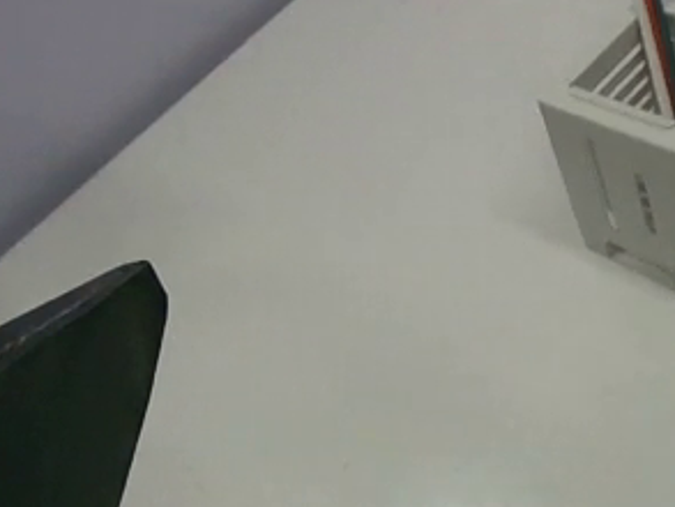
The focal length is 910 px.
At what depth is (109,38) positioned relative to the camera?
0.848 m

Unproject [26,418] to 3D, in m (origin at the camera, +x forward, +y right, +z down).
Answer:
(0.110, -0.035, 0.018)

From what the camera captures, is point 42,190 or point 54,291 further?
point 42,190

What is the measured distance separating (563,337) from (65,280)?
41.5 cm

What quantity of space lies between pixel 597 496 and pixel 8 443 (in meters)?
0.412

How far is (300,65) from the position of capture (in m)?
0.826

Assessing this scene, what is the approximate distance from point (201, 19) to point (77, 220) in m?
0.236

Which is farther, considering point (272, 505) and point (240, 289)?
point (240, 289)

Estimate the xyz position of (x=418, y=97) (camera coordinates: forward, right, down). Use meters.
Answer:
(0.729, 0.065, -0.126)

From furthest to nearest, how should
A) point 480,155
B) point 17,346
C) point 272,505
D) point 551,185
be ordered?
point 480,155 > point 551,185 > point 272,505 > point 17,346

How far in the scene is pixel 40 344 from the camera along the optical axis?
0.373 feet

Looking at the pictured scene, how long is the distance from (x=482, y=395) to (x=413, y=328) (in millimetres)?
72

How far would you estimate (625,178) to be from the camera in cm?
47.7

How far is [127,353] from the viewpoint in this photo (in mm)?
140

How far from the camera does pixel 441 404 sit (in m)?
0.541

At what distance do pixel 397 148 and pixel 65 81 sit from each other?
330mm

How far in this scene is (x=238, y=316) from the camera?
654 mm

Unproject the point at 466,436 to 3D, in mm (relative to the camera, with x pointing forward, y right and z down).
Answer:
(522, 74, 103)

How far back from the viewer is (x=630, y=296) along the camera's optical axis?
53.1cm

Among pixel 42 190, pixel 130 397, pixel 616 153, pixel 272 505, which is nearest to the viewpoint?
pixel 130 397

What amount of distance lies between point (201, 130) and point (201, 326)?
0.738 ft

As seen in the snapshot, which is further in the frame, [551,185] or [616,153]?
[551,185]

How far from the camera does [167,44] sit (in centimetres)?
88.6
